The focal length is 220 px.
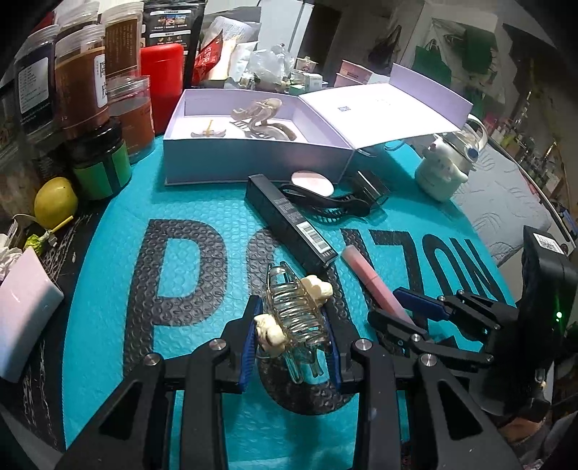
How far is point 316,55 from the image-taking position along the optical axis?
8.885 feet

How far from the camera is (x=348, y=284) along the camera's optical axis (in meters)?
0.194

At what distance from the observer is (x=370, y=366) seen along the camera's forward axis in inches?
2.52

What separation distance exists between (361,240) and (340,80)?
1.521 feet

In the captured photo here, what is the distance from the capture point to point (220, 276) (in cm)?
16.8

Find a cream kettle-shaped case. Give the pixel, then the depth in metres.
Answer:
[444,170], 0.307 metres

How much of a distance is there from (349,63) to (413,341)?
0.581 meters

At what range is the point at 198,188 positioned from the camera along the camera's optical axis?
224 mm

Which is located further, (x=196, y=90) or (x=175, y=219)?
(x=196, y=90)

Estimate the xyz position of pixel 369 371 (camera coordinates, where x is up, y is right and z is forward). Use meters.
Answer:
(-0.042, 0.027, 0.062)

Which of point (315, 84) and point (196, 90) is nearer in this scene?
point (196, 90)

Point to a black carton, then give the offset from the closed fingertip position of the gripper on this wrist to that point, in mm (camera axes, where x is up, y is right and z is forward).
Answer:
(289, 221), offset (55, 2, 59)

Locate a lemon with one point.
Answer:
[54, 203]

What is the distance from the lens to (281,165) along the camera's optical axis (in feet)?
0.801

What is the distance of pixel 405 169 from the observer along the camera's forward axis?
0.422 metres

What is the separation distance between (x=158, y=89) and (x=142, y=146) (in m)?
0.097

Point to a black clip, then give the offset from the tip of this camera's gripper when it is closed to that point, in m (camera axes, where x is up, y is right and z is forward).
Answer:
[325,203], offset (0.078, 0.040, 0.093)

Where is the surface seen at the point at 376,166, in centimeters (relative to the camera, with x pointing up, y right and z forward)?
(14.6, 16.8, 37.6)

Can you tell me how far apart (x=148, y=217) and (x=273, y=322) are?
16.8 centimetres

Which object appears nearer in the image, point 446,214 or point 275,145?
point 275,145

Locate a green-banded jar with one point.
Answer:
(101, 170)

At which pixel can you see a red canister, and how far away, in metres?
(161, 80), 0.216 metres

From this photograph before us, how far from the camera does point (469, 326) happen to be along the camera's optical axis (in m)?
0.129
